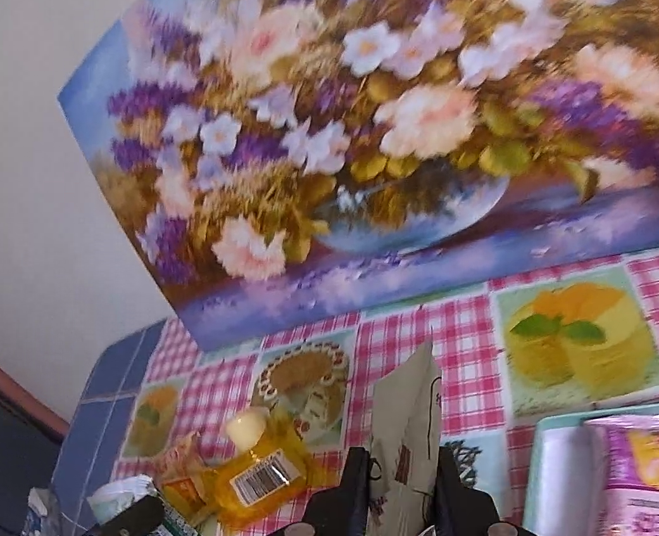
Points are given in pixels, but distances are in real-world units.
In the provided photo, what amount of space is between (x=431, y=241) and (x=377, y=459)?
0.236 metres

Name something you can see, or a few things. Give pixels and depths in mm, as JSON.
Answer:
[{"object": "white snack pouch", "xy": [406, 434], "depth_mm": 99}]

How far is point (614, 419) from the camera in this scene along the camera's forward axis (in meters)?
0.151

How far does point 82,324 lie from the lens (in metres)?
0.727

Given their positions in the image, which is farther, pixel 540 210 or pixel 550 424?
pixel 540 210

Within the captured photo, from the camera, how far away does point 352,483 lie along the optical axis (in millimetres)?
88

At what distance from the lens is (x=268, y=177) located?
13.11 inches

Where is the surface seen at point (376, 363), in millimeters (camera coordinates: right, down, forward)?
(38, 79, 313)

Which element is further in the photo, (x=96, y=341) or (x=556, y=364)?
(x=96, y=341)

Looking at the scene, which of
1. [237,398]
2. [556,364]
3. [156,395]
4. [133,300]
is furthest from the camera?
[133,300]

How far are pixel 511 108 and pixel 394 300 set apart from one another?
197 mm

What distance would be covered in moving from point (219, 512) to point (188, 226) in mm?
271

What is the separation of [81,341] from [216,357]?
0.547 metres

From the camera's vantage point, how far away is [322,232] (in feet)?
1.120

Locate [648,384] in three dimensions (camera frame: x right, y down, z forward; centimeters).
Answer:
(19.9, 6.3, 17.5)

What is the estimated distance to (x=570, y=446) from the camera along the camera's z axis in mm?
173

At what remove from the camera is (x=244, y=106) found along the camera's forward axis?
1.010 ft

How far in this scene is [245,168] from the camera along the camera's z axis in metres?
0.335
